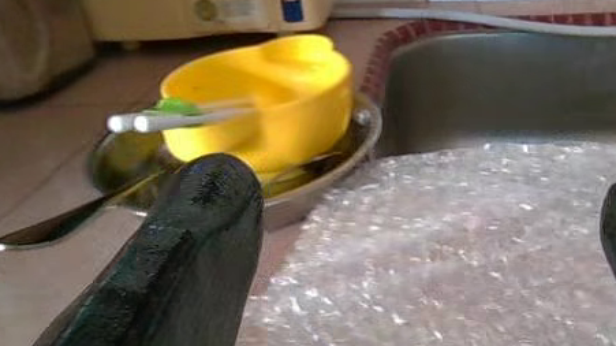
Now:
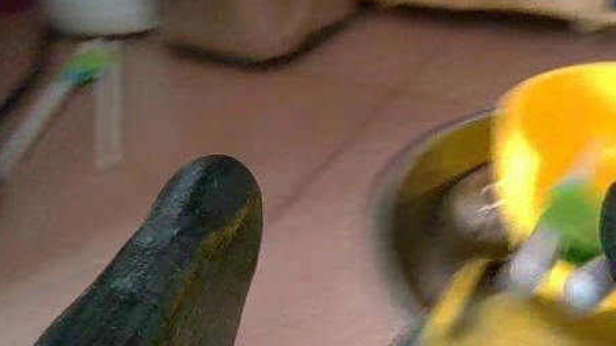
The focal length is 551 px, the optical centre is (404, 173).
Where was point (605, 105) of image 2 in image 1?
[254, 76]
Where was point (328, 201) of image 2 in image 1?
[75, 177]
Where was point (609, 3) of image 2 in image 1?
[287, 17]
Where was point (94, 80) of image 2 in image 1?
out of view
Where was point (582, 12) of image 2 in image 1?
[273, 27]
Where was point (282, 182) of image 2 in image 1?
[38, 174]
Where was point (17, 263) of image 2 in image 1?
out of view
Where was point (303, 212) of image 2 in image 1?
[56, 187]
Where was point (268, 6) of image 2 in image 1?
[9, 56]
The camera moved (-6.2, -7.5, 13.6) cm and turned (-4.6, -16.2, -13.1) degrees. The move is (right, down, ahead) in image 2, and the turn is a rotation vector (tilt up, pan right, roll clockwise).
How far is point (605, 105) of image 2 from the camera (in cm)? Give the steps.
Same point in image 1: (254, 76)
Lens distortion: small
With the camera's turn undone = (254, 76) rotated by (4.6, 16.2, 13.1) degrees = (441, 20)
Parallax in x = 441 - 605 = -164 px
Pixels from centre = 441 - 404 = 37 px
Depth = (focal length * move right - pixels from centre * move ahead) / parallax = (551 * (-6.2) - 37 * 13.6) / (-164) = (-3416.2 - 503.2) / (-164) = -3919.4 / (-164) = 23.9 cm
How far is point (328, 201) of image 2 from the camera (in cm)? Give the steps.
Same point in image 1: (75, 177)
Lens distortion: small
With the camera's turn undone = (75, 177) rotated by (4.6, 16.2, 13.1) degrees = (269, 84)
Parallax in y = 84 - 201 = -117 px
Pixels from centre = 84 - 173 = -89 px
Depth = (focal length * move down - pixels from centre * move ahead) / parallax = (551 * (-7.5) - (-89) * 13.6) / (-117) = (-4132.5 - (-1210.4)) / (-117) = -2922.1 / (-117) = 25.0 cm
